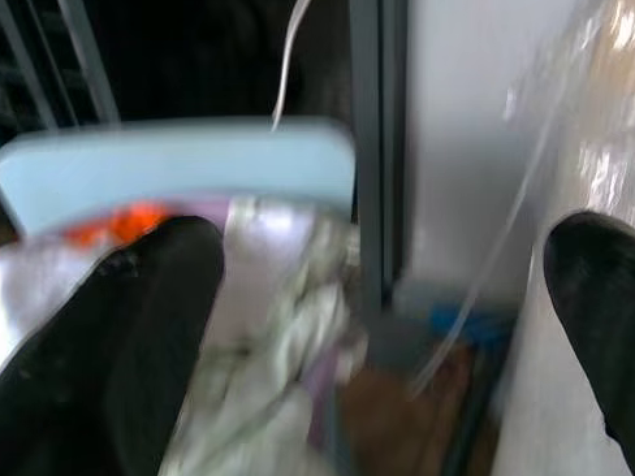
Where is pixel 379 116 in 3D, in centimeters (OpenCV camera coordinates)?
(10.3, -20.2, 86.3)

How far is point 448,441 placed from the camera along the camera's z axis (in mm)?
925

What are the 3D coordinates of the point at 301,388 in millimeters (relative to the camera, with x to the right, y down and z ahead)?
(-10, 101, 364)

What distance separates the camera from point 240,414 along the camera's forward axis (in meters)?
0.34

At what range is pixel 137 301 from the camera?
0.230ft

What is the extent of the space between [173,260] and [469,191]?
0.86 metres

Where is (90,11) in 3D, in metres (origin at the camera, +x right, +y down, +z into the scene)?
(-0.454, -0.456, 1.068)

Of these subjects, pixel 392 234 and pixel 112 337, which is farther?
pixel 392 234

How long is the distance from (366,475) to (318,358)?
0.62 metres

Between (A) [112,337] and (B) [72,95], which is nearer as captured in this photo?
(A) [112,337]

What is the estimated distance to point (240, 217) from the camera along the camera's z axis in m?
0.50

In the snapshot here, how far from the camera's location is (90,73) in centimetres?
113.1

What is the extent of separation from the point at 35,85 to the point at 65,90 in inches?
2.29

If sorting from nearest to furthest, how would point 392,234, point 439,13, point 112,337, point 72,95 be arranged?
point 112,337 < point 439,13 < point 392,234 < point 72,95

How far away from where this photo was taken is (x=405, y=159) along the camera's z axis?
920 mm

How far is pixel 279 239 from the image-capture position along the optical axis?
472 millimetres

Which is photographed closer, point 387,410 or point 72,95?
point 387,410

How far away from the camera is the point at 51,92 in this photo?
1.21 metres

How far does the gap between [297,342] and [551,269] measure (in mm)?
292

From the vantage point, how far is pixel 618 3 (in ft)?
0.79

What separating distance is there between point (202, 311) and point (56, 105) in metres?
1.31

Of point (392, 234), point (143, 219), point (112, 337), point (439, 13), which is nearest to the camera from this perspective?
point (112, 337)

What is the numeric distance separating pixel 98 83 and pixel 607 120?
111.6 cm
